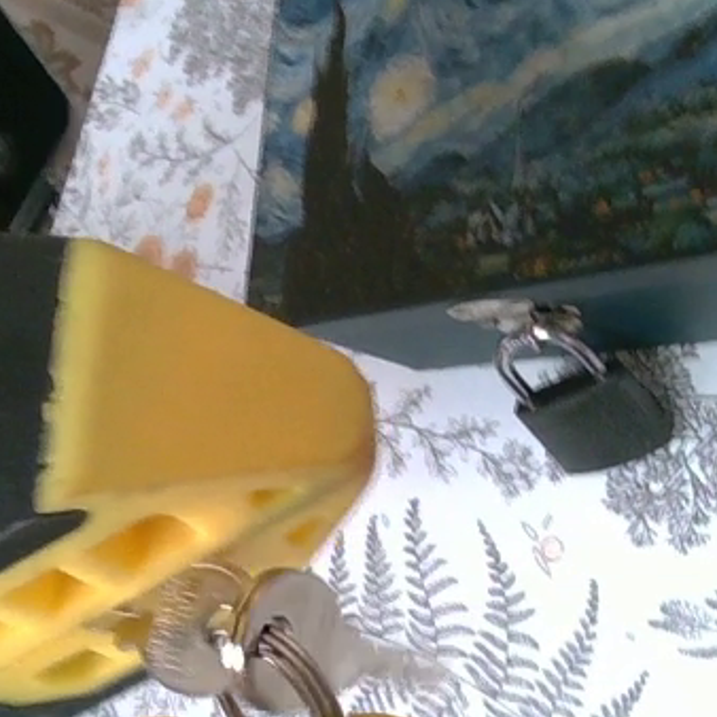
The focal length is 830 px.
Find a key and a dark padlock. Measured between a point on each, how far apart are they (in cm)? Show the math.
Key: at (191, 656), depth ≈ 9.9 cm
Dark padlock: at (597, 418), depth ≈ 22.1 cm
Offset in the image plane ≈ 10.4 cm
Depth offset = 22.1 - 9.9 = 12.2 cm
Total distance = √(offset in the image plane² + depth offset²) = √(10.4² + 12.2²) = 16.0 cm
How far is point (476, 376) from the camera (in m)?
0.282
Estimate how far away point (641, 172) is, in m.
0.166
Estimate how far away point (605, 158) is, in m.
0.173
